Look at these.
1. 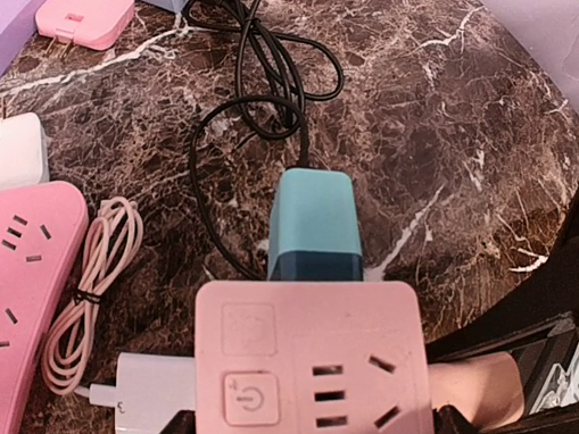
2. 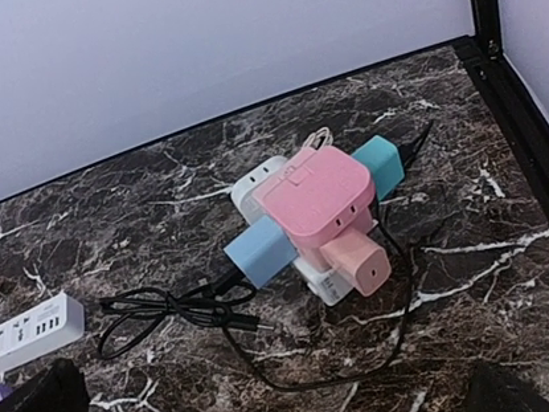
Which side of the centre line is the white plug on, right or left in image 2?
Left
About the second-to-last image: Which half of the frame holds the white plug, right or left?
Left
